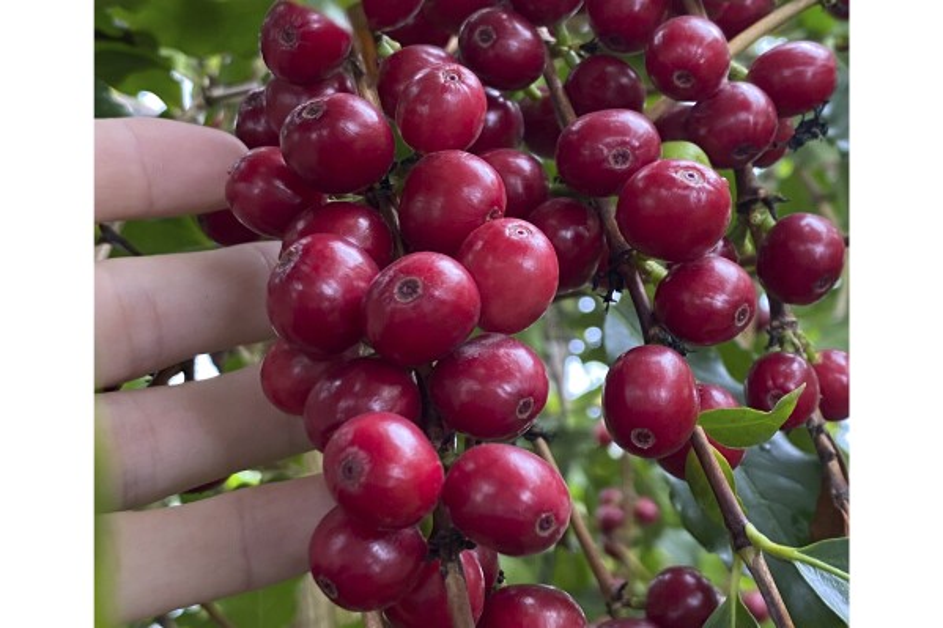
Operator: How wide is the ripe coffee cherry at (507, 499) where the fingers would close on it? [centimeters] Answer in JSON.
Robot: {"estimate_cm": 1.4}
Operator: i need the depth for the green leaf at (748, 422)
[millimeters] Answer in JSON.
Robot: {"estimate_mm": 238}
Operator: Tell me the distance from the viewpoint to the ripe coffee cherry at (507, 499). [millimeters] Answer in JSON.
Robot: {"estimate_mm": 207}
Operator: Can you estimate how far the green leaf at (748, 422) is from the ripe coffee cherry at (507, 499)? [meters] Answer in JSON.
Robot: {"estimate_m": 0.050}
